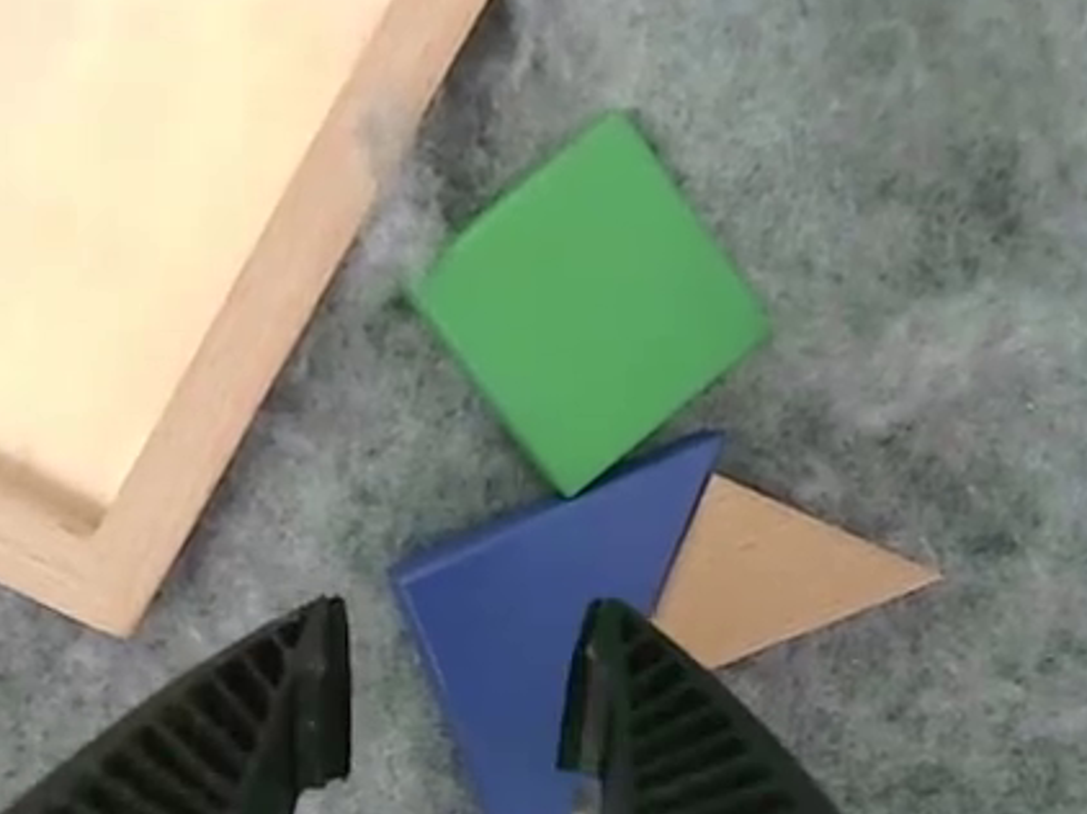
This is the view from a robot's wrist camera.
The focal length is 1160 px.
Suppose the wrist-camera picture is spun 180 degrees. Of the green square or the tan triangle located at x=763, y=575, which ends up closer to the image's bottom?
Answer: the green square
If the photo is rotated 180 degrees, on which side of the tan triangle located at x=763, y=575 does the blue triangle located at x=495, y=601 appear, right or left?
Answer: right
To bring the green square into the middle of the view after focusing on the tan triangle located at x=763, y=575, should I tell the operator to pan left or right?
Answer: left
